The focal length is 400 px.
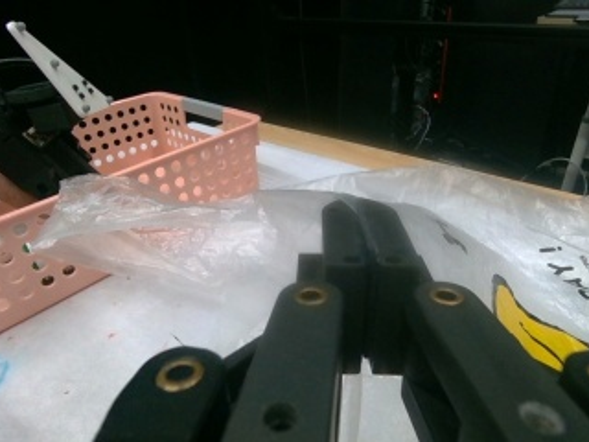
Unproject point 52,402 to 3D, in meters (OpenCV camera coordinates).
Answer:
(-0.140, 0.105, 0.242)

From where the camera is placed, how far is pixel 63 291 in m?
0.315

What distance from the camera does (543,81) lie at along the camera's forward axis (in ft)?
4.907

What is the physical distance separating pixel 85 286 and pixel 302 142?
351 mm

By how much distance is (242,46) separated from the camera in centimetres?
146.2

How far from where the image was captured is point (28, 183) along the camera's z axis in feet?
1.065

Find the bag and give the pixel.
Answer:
(580, 229)

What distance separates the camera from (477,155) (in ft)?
6.117

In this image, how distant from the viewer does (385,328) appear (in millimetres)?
81

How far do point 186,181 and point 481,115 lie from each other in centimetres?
178.9

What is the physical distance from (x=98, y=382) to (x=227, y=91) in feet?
4.763

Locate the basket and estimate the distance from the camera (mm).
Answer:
(162, 139), 531 mm

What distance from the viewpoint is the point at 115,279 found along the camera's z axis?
1.104 feet

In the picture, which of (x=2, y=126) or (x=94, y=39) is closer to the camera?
(x=2, y=126)

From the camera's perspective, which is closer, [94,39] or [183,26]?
[94,39]

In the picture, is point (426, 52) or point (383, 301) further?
point (426, 52)

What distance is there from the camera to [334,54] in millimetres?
1363

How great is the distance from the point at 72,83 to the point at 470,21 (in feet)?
6.394

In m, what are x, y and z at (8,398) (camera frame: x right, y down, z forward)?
(-0.168, 0.105, 0.247)
